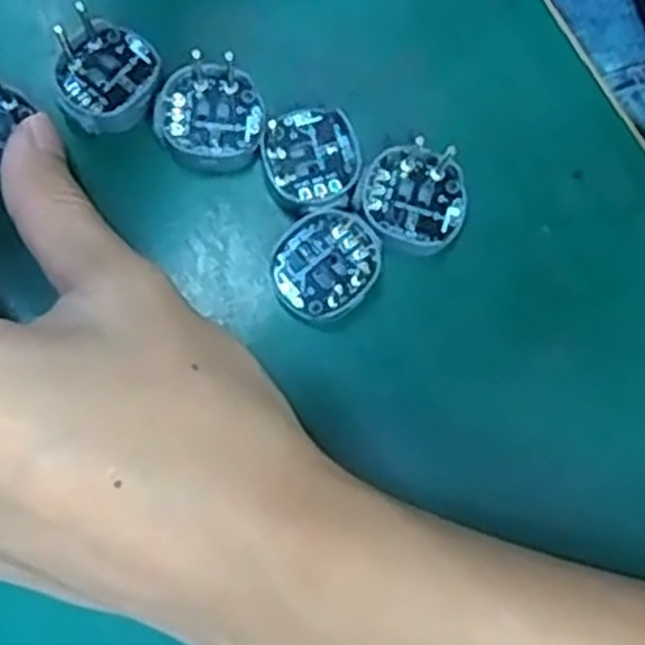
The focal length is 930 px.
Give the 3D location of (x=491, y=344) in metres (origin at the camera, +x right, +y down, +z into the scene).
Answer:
(0.044, 0.005, 0.244)

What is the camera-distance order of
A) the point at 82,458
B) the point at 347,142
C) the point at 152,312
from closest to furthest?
1. the point at 82,458
2. the point at 152,312
3. the point at 347,142

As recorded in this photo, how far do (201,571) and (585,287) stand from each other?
12.5 centimetres

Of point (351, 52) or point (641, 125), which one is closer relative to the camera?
point (351, 52)

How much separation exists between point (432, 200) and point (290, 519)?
96 millimetres

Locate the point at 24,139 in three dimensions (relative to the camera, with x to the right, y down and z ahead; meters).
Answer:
(-0.074, -0.046, 0.228)

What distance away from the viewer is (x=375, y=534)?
18.6cm

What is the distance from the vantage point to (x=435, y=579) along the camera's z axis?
0.183 meters

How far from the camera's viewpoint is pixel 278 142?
0.241m

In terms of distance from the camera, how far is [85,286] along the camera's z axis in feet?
0.663

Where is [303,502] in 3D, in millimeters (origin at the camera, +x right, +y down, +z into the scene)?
(-4, 35, 186)

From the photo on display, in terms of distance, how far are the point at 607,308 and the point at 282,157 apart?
0.307 feet

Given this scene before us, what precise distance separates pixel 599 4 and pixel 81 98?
12.12 inches

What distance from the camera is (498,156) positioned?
0.250 m

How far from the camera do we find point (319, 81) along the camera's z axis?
0.821ft

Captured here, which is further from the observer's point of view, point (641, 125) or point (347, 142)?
point (641, 125)

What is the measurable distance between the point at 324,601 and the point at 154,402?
0.169 ft

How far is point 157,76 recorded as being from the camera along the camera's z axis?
0.791 feet

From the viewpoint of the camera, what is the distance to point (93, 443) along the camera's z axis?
0.177 metres

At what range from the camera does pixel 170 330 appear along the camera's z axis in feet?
0.641

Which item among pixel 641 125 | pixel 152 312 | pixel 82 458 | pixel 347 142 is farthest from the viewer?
pixel 641 125

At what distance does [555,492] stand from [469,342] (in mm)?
42

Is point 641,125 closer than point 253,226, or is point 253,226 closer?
point 253,226
